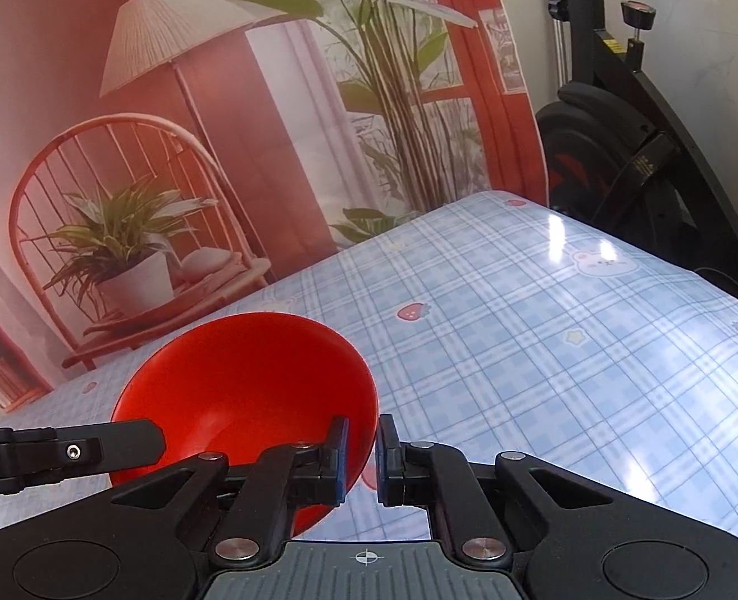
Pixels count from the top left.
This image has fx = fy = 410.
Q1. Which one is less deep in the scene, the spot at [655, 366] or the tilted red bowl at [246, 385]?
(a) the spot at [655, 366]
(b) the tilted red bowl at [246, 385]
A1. b

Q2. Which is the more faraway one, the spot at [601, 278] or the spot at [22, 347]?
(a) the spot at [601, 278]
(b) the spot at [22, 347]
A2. b

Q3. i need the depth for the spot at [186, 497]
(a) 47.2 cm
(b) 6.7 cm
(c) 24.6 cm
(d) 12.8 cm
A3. b

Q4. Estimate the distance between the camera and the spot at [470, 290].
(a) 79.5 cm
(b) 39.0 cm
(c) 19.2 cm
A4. b

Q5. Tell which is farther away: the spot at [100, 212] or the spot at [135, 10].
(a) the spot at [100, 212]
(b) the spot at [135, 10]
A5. a

